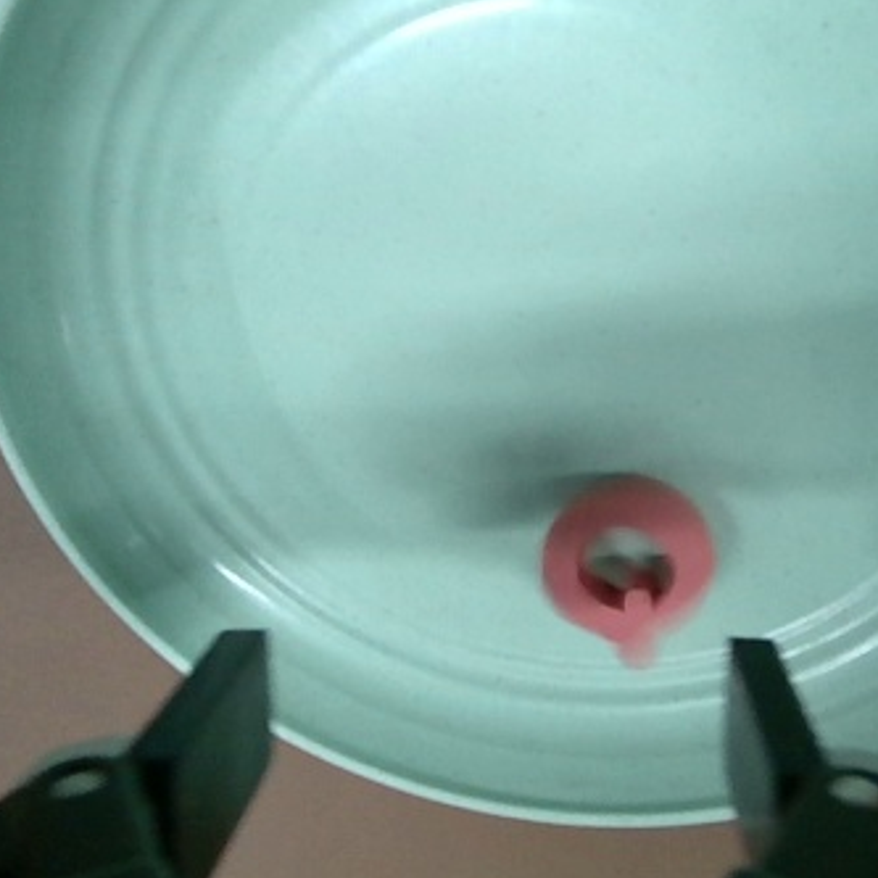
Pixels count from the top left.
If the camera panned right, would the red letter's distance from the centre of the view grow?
No.

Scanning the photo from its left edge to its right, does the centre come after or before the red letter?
Before.

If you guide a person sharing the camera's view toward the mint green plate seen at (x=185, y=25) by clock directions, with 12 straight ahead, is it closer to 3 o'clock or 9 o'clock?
9 o'clock.

